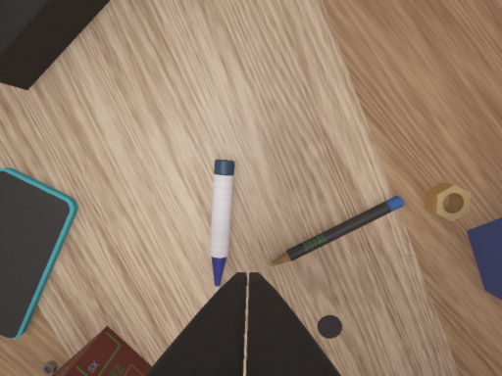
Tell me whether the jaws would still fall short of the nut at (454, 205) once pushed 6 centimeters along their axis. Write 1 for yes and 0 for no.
1
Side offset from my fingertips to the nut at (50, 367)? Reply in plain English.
Relative to the jaws, the side-to-side position of the nut at (50, 367) is 18.7 centimeters to the left.
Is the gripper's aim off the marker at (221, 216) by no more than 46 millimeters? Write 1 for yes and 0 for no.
1
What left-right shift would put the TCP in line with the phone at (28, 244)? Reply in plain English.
The TCP must translate sideways to align with the phone at (28, 244), by 18.2 centimeters to the left.
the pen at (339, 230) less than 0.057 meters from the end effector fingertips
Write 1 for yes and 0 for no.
0
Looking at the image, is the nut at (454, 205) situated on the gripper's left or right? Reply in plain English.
The nut at (454, 205) is positioned to the gripper's right.
